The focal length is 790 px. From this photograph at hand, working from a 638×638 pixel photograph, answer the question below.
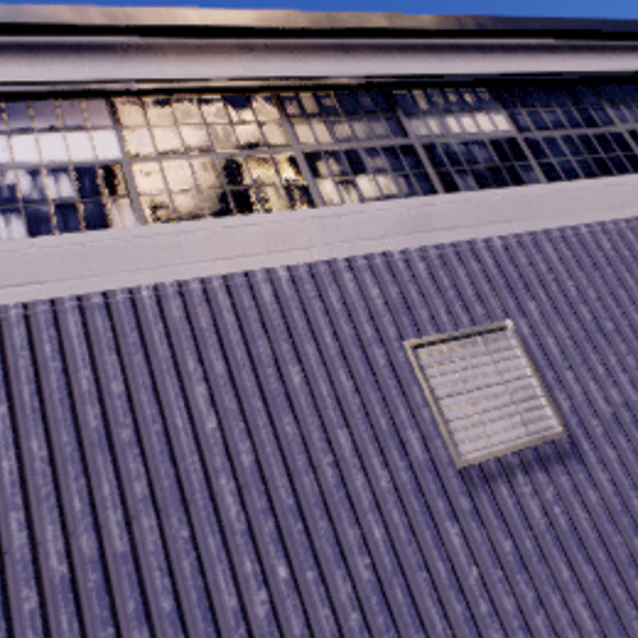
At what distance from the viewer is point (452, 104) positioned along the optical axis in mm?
7704

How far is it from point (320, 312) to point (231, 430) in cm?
114

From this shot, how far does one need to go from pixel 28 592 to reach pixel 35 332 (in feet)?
5.12

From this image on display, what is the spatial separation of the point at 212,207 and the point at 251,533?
2584 mm

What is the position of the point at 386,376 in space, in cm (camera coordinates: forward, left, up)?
(567, -50, -39)

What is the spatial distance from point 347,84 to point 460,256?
2123mm

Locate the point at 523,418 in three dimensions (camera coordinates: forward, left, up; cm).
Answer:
(577, -152, -71)

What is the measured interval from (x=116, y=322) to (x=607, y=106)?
603cm

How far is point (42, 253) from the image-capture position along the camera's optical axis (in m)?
5.44

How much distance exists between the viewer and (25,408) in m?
4.89

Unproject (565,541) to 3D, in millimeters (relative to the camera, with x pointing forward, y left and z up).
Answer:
(5379, -1690, -1481)

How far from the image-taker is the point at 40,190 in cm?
587

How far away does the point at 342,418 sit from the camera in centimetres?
541

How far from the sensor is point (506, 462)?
18.3 ft

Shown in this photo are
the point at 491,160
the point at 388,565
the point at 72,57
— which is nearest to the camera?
the point at 388,565

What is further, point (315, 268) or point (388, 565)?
point (315, 268)

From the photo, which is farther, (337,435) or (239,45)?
(239,45)

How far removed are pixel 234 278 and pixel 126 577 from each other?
2129 mm

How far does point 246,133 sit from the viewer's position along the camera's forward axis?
6.72 metres

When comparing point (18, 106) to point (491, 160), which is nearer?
point (18, 106)

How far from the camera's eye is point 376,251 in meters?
6.24

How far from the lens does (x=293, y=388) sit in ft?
17.8

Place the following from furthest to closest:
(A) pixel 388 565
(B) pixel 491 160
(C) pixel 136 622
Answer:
(B) pixel 491 160 → (A) pixel 388 565 → (C) pixel 136 622
